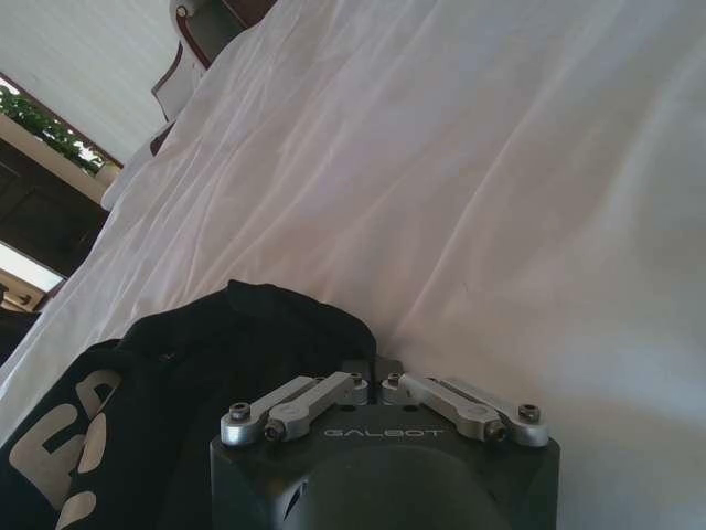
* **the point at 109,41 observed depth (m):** 3.26
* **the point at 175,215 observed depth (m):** 0.54
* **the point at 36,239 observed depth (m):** 4.07
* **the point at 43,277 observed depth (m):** 4.24
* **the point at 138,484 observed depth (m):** 0.21
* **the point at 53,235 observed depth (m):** 4.18
